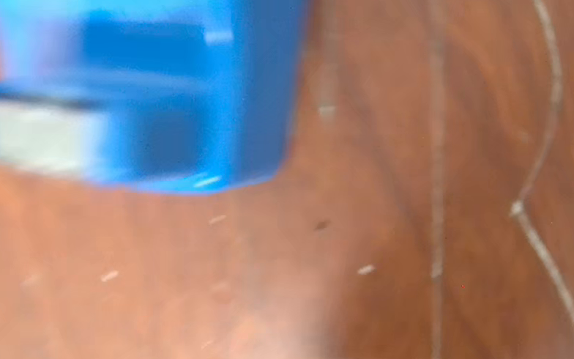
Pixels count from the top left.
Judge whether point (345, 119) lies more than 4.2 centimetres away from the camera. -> Yes.
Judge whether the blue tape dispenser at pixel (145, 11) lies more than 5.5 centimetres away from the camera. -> Yes.
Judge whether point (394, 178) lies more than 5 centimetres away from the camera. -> Yes.
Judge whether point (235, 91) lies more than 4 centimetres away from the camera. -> Yes.
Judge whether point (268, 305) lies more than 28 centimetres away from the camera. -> No.
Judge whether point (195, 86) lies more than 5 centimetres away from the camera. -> Yes.
